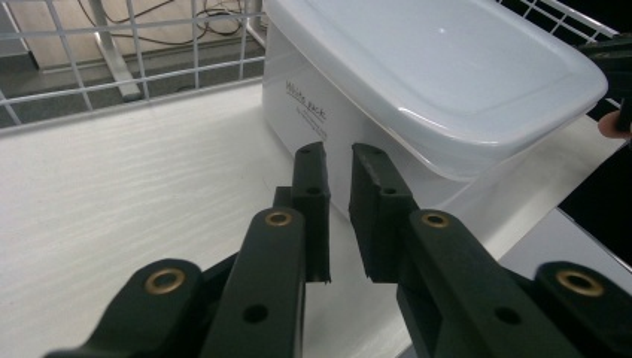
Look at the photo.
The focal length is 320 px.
[INFO] point x=443, y=267 z distance from camera: 2 in
[INFO] point x=297, y=276 z distance from camera: 2 in
[INFO] point x=556, y=236 z distance from camera: 18 in
